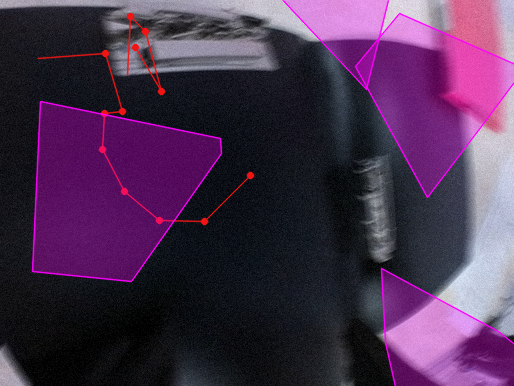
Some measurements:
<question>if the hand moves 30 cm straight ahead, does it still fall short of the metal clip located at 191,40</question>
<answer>no</answer>
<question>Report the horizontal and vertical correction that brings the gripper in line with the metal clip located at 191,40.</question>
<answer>left: 4.2 cm / up: 10.4 cm</answer>
